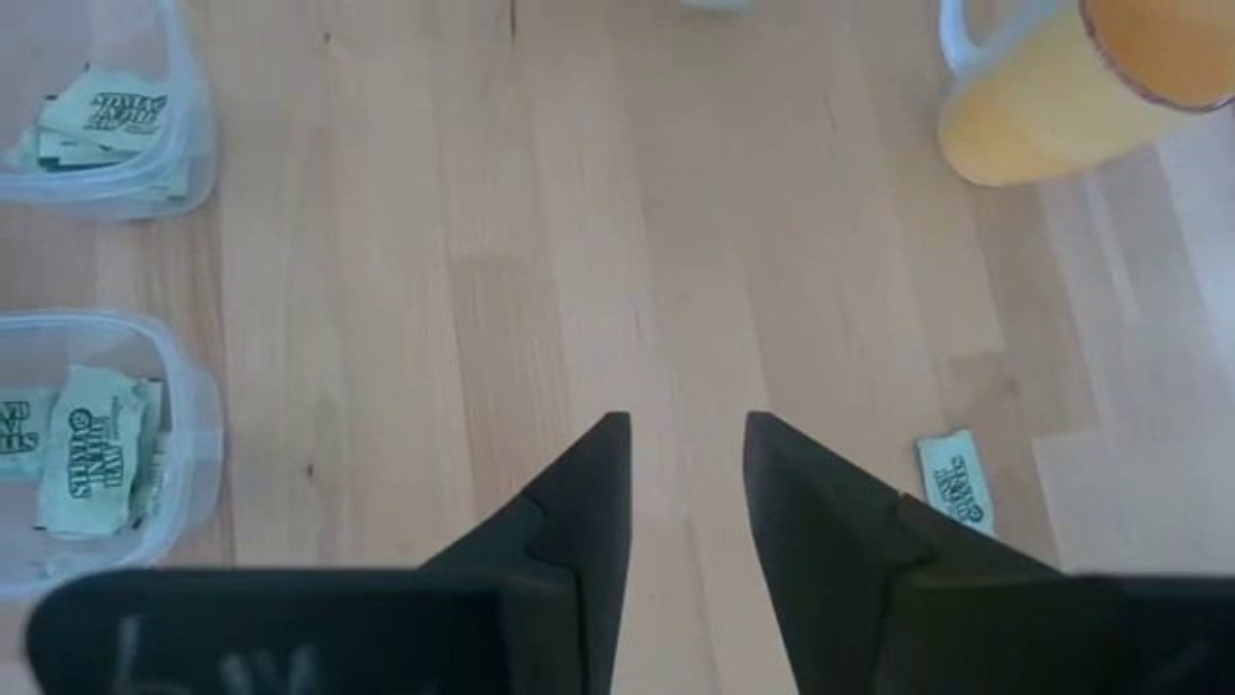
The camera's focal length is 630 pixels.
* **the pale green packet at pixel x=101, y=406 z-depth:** 9 inches
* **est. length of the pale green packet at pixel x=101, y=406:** 2 inches
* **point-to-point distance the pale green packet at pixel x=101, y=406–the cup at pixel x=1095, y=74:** 16 inches
